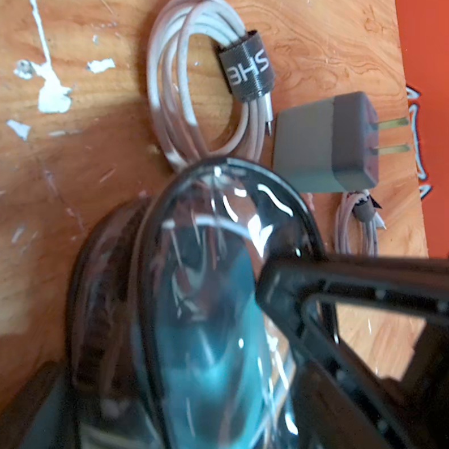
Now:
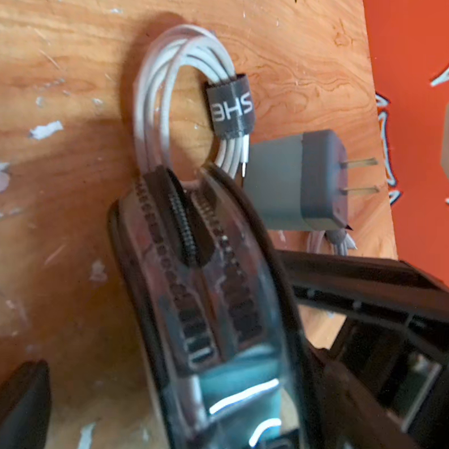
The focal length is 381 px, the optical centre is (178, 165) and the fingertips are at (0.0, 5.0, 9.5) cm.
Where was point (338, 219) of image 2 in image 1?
[370, 179]
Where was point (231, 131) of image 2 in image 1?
[250, 93]
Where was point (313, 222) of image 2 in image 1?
[344, 179]
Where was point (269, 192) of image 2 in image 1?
[300, 153]
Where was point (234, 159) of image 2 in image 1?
[259, 120]
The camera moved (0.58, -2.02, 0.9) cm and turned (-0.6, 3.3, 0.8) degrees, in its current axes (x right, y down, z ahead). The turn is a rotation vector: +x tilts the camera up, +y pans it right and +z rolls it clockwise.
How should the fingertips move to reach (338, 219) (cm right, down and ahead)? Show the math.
In image 1: (370, 179)
Lens distortion: small
Corrected for the turn = (370, 179) rotated by (0.6, -3.3, -0.8) degrees = (343, 172)
Disparity in y = 172 - 219 = -47 px
Pixels from centre = 172 - 165 = 7 px
Depth = (focal length × move down - pixels from centre × move ahead) / disparity = (381 × (-2.02) - 7 × 0.9) / (-47) = (-769.62 - 6.3) / (-47) = -775.92 / (-47) = 16.5 cm
Right of the camera = (x - centre x) × depth / focal length = (338 - 178) × 16.5 / 381 = 6.9 cm
Down from the camera = (y - centre y) × depth / focal length = (219 - 165) × 16.5 / 381 = 2.3 cm
Offset = (right, down, depth) - fingertips = (6.9, 2.3, 16.5) - (0.0, 5.0, 9.5) = (6.9, -2.7, 7.0) cm
Is that point where the fingertips would close? no
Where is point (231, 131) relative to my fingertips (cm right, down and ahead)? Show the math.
In image 1: (250, 93)
Lens distortion: small
Corrected for the turn = (250, 93) rotated by (0.6, -3.3, -0.8) degrees = (227, 89)
Disparity in y = 89 - 131 = -42 px
Pixels from centre = 89 - 165 = -76 px
Depth = (focal length × move down - pixels from centre × move ahead) / disparity = (381 × (-2.02) - (-76) × 0.9) / (-42) = (-769.62 - (-68.4)) / (-42) = -701.22 / (-42) = 16.7 cm
Right of the camera = (x - centre x) × depth / focal length = (231 - 178) × 16.7 / 381 = 2.3 cm
Down from the camera = (y - centre y) × depth / focal length = (131 - 165) × 16.7 / 381 = -1.5 cm
Offset = (right, down, depth) - fingertips = (2.3, -1.5, 16.7) - (0.0, 5.0, 9.5) = (2.3, -6.5, 7.2) cm
Is that point where the fingertips would close? no
